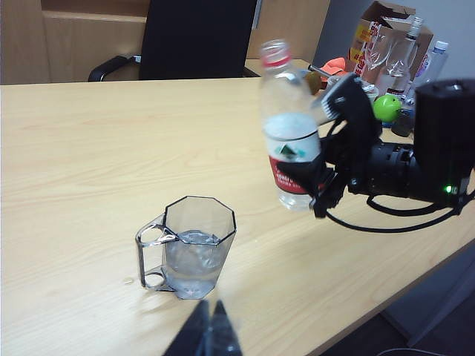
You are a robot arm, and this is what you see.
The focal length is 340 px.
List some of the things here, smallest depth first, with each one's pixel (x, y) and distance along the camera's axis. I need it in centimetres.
clear glass mug: [198, 233], 41.4 cm
cardboard box: [391, 20], 108.2 cm
clear glass bottle: [394, 78], 110.7 cm
wine glass: [378, 48], 111.5 cm
wooden cabinet: [43, 41], 124.4 cm
black office chair: [182, 38], 136.0 cm

